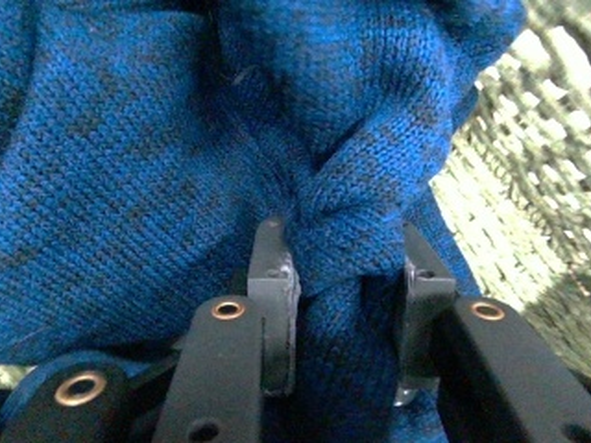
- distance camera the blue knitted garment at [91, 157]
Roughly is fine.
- 8 cm.
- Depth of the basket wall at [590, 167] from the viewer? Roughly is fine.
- 12 cm.
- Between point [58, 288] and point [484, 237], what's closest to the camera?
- Point [58, 288].
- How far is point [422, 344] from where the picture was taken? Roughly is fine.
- 8 cm.
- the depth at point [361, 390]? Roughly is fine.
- 8 cm.
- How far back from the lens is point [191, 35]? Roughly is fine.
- 9 cm.
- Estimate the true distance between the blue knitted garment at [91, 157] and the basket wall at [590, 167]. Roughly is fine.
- 14 cm.
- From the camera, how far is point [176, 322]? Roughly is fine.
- 10 cm.
